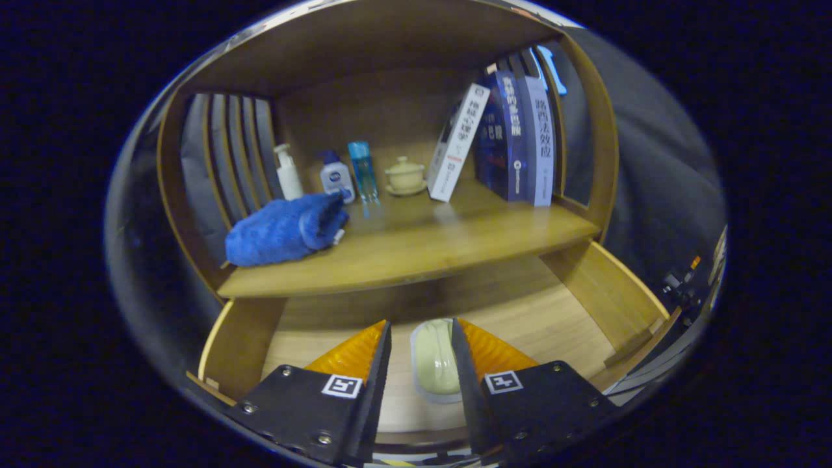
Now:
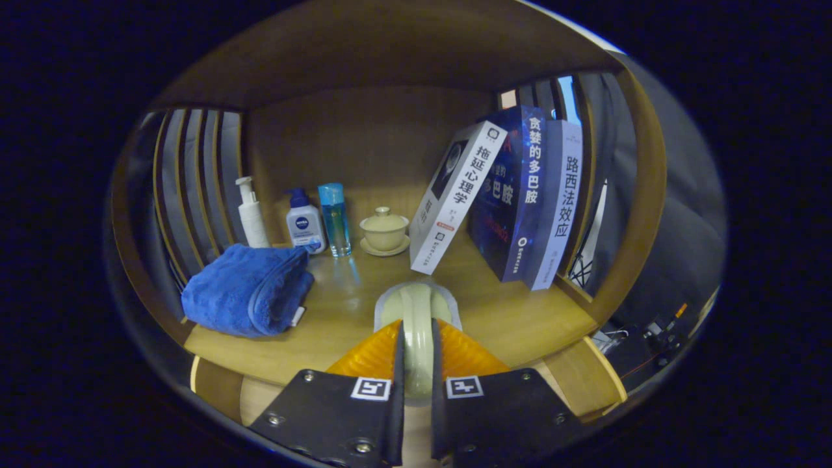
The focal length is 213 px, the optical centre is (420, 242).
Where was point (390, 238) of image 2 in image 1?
[411, 179]
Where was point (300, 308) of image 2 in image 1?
[341, 230]
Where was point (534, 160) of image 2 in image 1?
[512, 105]
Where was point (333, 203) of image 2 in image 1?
[360, 156]
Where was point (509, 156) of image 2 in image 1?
[495, 106]
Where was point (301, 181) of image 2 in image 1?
[329, 148]
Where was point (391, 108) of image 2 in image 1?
[398, 85]
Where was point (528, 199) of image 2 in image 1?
[513, 132]
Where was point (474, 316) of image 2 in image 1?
[487, 220]
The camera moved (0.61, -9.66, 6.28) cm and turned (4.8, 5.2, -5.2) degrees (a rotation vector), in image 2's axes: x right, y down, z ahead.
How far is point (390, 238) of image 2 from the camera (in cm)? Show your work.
Match in image 1: (411, 179)
Lens distortion: too large to triangulate
Estimated depth ~ 32.4 cm
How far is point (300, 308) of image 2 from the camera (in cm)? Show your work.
Match in image 1: (341, 230)
Lens distortion: too large to triangulate
Estimated depth ~ 21.6 cm
